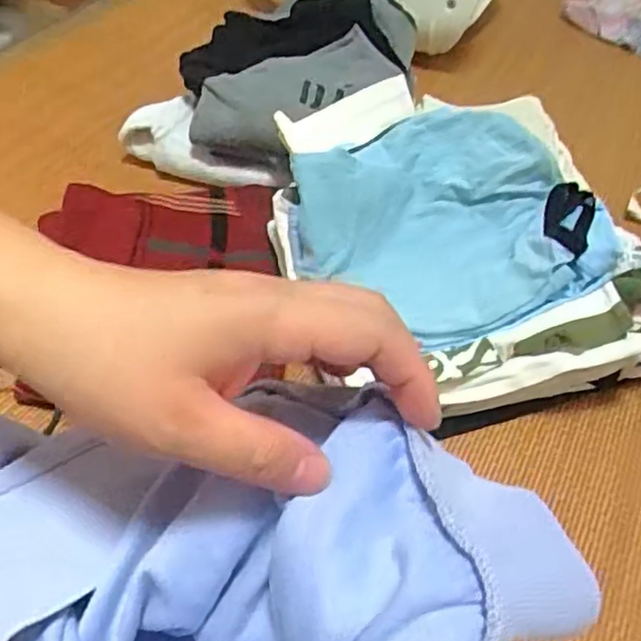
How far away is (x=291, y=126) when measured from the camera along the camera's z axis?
2.217 ft

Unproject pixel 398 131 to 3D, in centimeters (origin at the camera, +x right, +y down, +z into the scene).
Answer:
(7.2, -17.5, 63.0)

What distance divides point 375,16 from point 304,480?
692 millimetres

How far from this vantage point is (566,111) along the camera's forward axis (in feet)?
3.56

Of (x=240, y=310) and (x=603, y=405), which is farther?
(x=603, y=405)

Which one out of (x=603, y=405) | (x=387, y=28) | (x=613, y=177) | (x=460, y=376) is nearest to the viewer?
(x=460, y=376)

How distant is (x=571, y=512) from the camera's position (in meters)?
0.55

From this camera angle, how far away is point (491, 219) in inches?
24.83

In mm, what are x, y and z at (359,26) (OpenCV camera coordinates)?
(44, -336, 780)

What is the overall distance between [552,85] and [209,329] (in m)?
1.04

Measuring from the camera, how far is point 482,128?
24.71 inches

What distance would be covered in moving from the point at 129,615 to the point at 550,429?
1.441ft

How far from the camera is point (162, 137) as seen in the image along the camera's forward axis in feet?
2.46

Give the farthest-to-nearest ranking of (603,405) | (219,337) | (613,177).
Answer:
1. (613,177)
2. (603,405)
3. (219,337)

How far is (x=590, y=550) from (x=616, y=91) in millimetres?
812

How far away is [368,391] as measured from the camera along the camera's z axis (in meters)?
0.26

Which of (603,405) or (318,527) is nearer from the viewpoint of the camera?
(318,527)

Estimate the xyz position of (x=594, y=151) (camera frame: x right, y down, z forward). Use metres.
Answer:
(0.433, -0.266, 1.078)

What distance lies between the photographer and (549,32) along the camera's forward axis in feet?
3.69

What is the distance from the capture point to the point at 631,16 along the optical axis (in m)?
1.09

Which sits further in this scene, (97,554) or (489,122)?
(489,122)

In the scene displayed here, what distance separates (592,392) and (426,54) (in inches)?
23.31

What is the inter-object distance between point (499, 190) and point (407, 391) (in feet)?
1.44
